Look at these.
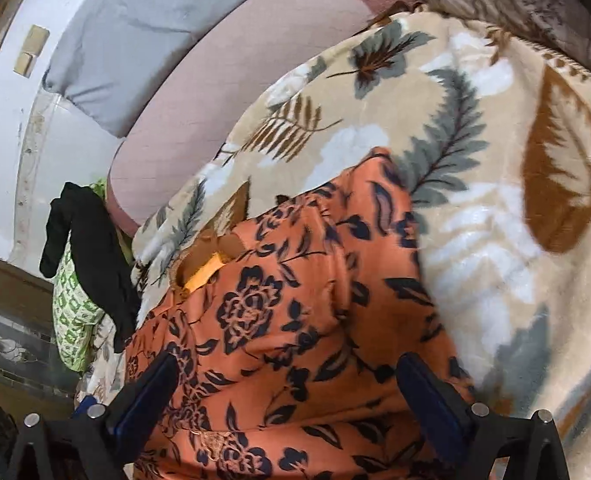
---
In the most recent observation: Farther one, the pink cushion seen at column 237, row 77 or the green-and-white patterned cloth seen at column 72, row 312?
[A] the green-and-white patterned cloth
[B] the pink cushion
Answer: [A] the green-and-white patterned cloth
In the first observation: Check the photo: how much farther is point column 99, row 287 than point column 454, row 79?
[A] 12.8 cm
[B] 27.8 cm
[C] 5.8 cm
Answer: [B] 27.8 cm
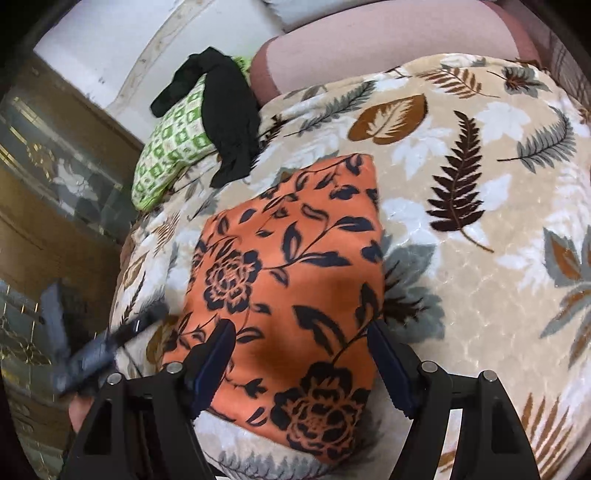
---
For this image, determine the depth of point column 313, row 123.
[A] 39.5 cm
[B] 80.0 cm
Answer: [A] 39.5 cm
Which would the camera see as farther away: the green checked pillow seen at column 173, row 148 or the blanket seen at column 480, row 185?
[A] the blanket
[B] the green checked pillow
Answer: [B] the green checked pillow
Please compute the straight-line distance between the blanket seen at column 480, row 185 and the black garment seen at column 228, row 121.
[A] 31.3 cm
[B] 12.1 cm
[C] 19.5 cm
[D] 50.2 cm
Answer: [D] 50.2 cm
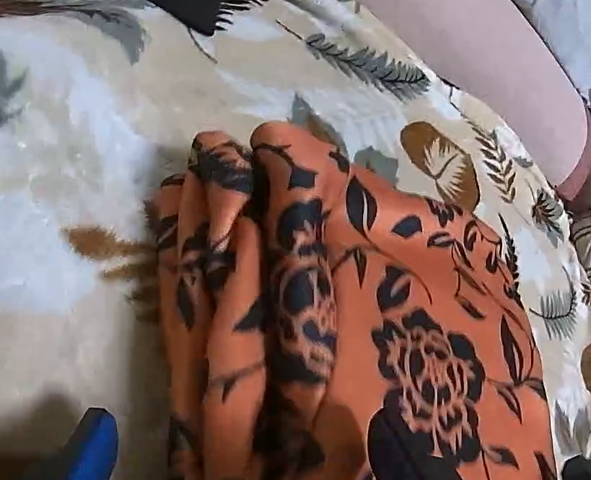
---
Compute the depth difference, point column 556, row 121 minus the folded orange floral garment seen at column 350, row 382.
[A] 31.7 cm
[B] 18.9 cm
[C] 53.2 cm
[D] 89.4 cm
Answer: [C] 53.2 cm
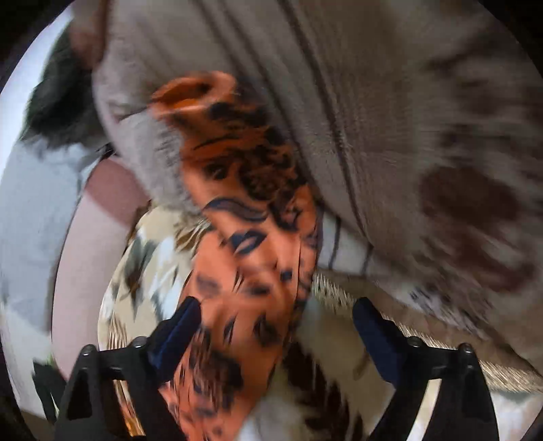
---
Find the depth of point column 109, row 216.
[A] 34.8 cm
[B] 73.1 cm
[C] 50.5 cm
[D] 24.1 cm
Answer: [A] 34.8 cm
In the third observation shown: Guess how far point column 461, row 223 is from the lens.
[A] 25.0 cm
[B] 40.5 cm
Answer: [A] 25.0 cm
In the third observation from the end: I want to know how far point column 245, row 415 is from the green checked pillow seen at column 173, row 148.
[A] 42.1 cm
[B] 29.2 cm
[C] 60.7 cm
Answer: [C] 60.7 cm
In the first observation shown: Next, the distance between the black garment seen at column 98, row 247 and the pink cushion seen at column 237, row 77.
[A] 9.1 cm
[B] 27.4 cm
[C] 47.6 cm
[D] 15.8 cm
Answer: [C] 47.6 cm
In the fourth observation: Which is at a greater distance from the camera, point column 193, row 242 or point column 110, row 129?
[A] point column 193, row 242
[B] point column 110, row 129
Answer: [B] point column 110, row 129
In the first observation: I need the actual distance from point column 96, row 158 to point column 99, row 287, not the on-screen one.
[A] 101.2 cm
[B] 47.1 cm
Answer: [B] 47.1 cm
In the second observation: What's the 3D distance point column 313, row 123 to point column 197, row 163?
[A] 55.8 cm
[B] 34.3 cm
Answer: [B] 34.3 cm
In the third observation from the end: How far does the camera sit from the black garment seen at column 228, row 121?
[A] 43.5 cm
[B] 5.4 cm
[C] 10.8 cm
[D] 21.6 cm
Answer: [A] 43.5 cm
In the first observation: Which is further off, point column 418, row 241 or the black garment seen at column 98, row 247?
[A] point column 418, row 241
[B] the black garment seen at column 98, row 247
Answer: [B] the black garment seen at column 98, row 247
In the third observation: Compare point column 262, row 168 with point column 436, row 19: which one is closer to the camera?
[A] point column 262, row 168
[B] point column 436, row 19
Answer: [A] point column 262, row 168
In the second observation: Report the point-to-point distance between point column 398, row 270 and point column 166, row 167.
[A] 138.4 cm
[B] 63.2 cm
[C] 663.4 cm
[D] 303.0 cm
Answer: [B] 63.2 cm
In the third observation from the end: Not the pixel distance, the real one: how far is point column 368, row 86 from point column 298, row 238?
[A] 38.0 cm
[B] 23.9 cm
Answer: [A] 38.0 cm
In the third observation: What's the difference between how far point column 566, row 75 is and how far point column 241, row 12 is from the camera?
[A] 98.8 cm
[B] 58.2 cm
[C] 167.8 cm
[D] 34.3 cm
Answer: [D] 34.3 cm
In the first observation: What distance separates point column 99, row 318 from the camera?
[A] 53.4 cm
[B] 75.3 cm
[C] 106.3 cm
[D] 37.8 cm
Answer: [A] 53.4 cm
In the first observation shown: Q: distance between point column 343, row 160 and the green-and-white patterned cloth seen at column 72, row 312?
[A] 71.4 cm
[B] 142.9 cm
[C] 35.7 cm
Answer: [A] 71.4 cm
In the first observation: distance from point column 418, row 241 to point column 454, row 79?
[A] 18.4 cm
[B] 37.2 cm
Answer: [A] 18.4 cm
